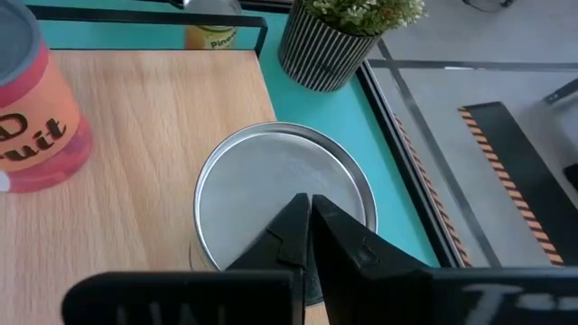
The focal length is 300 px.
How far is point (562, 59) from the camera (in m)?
2.595
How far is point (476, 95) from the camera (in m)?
1.987
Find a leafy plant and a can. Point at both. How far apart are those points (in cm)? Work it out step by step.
Leafy plant: at (359, 17), depth ≈ 32.5 cm
Can: at (45, 129), depth ≈ 13.5 cm
Difference across the image ≈ 24.2 cm
Depth difference = 32.5 − 13.5 = 19.0 cm
Straight-line distance = √(difference across the image² + depth difference²) = √(24.2² + 19.0²) = 30.8 cm
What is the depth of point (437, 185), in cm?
153.5
